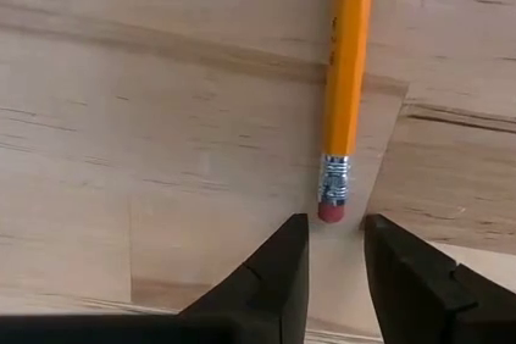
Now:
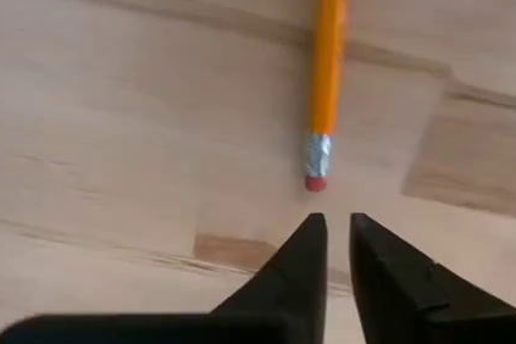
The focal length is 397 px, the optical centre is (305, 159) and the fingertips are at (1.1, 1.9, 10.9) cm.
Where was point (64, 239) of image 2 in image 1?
out of view
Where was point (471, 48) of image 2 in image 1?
[430, 60]
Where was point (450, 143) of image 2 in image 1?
[415, 171]
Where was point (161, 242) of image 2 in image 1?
[93, 287]
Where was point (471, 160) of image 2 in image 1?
[441, 189]
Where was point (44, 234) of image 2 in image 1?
out of view
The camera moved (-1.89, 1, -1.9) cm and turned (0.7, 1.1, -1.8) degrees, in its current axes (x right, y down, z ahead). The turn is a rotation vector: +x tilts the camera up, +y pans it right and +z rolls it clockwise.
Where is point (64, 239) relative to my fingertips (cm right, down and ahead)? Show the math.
In image 1: out of view, so can't triangulate
Depth by eye ≈ 13.7 cm
Right of the camera = (x - centre x) × depth / focal length = (64 - 305) × 13.7 / 397 = -8.3 cm
Down from the camera = (y - centre y) × depth / focal length = (239 - 159) × 13.7 / 397 = 2.8 cm
Offset = (right, down, depth) - fingertips = (-8.3, 2.8, 13.7) - (1.1, 1.9, 10.9) = (-9.4, 0.9, 2.8) cm
Would closing now pinch that exact spot? no
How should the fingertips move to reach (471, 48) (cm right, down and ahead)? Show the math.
In image 1: (430, 60)
Lens distortion: small
With the camera's turn undone = (430, 60) rotated by (-0.7, -1.1, 1.8) degrees = (424, 70)
Shift in x = 424 - 471 = -47 px
Pixels from centre = 424 - 305 = 119 px
Depth = (focal length × move right - pixels from centre × move ahead) / shift = (397 × (-1.89) - 119 × (-1.9)) / (-47) = (-750.33 - (-226.1)) / (-47) = -524.23 / (-47) = 11.2 cm
Right of the camera = (x - centre x) × depth / focal length = (471 - 305) × 11.2 / 397 = 4.7 cm
Down from the camera = (y - centre y) × depth / focal length = (48 - 159) × 11.2 / 397 = -3.1 cm
Offset = (right, down, depth) - fingertips = (4.7, -3.1, 11.2) - (1.1, 1.9, 10.9) = (3.6, -5.0, 0.3) cm
Would closing now pinch that exact spot? no
